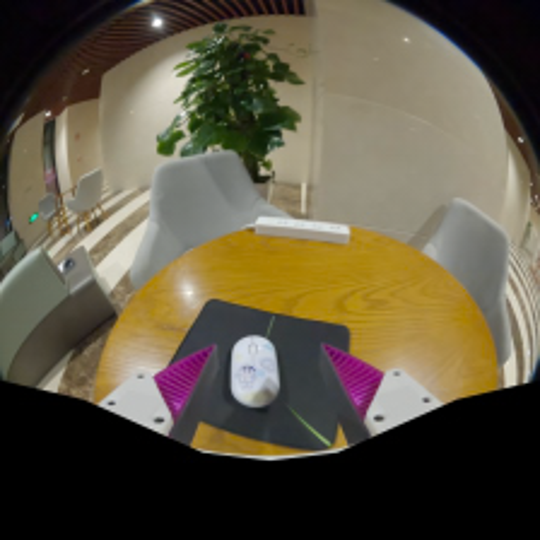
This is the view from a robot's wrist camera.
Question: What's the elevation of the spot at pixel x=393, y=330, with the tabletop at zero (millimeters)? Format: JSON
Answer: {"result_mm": 0}

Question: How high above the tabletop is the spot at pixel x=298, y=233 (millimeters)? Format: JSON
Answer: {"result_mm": 15}

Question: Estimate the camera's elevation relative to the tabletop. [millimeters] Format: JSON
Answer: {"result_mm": 272}

